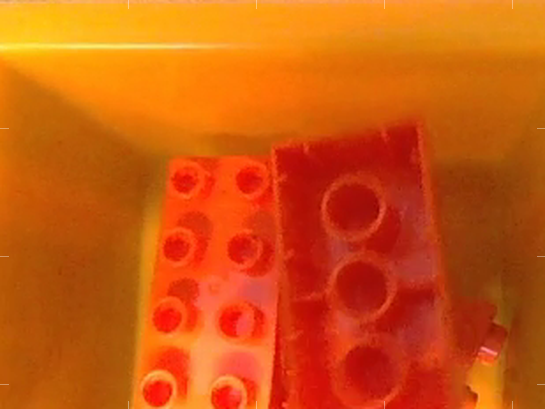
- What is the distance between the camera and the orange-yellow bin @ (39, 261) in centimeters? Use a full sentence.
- The estimated depth of the orange-yellow bin @ (39, 261) from the camera is 14.6 centimetres.
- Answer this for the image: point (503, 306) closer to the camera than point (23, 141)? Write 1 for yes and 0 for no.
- 0
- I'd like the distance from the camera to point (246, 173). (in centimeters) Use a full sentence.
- The estimated depth of point (246, 173) from the camera is 15.4 centimetres.
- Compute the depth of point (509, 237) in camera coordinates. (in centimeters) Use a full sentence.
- As far as I can tell, point (509, 237) is 16.3 centimetres from the camera.
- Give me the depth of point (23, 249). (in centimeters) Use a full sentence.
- Point (23, 249) lies at roughly 14.1 centimetres from the camera.
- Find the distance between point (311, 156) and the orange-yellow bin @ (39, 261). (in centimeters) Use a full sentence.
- Between point (311, 156) and the orange-yellow bin @ (39, 261), the distance is 6.1 centimetres.
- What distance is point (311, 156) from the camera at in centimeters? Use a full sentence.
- Point (311, 156) has a depth from the camera of 13.9 centimetres.
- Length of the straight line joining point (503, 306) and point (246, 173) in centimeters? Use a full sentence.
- From point (503, 306) to point (246, 173) it is 7.3 centimetres.
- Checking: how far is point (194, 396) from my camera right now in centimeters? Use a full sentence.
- Point (194, 396) sits 14.5 centimetres from the camera.
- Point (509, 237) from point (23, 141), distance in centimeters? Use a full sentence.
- The vector from point (509, 237) to point (23, 141) has a length of 11.0 centimetres.
